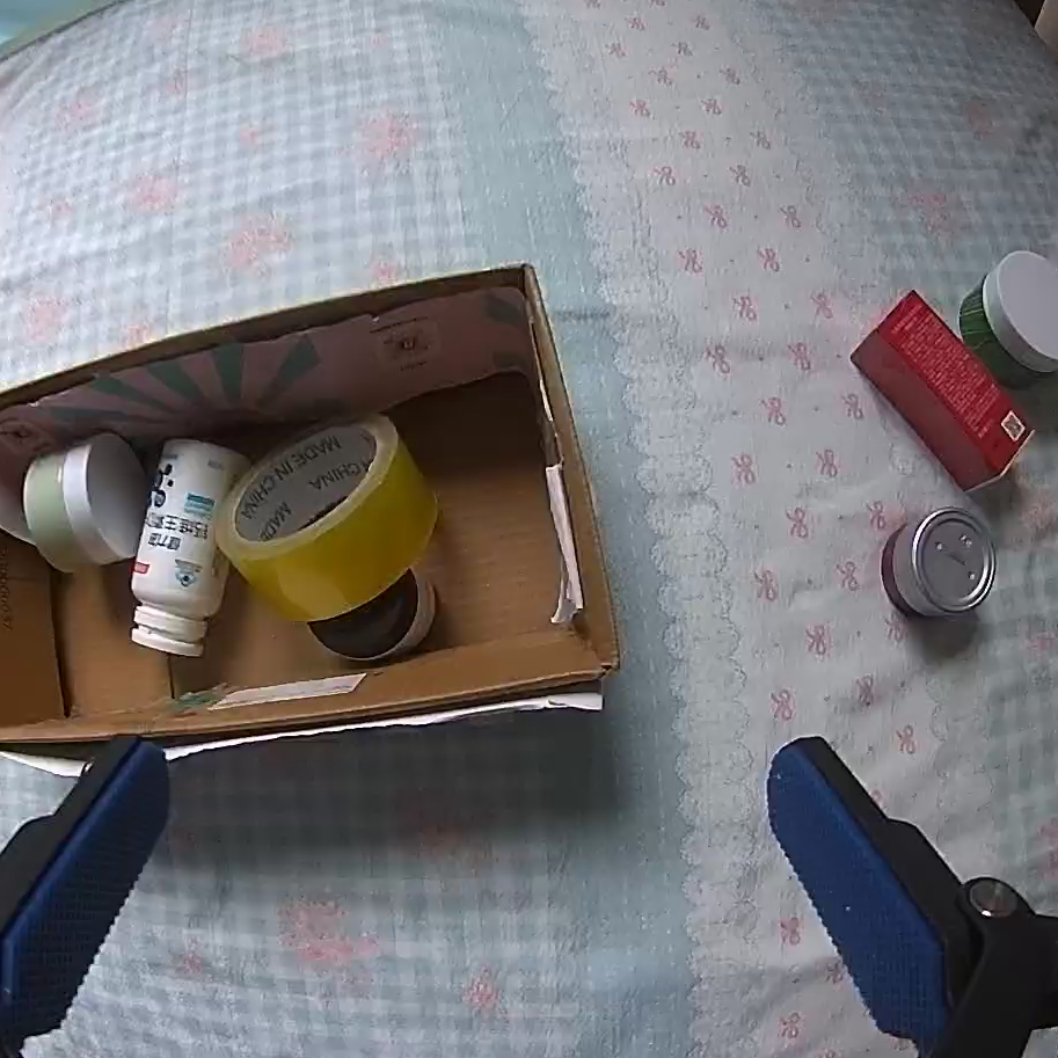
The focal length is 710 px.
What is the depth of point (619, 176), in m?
0.375
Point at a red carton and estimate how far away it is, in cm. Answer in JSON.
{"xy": [922, 369], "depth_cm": 30.0}
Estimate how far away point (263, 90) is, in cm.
42.4
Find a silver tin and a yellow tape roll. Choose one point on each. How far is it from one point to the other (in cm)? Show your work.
Silver tin: pixel (935, 562), depth ≈ 28.9 cm
Yellow tape roll: pixel (336, 510), depth ≈ 28.2 cm
Difference in the image plane ≈ 28.0 cm
Depth difference = 28.9 - 28.2 = 0.7 cm
Total distance = sqrt(difference in the image plane^2 + depth difference^2) = sqrt(28.0^2 + 0.7^2) = 28.0 cm
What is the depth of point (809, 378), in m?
0.346
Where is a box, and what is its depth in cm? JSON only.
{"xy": [41, 662], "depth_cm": 34.6}
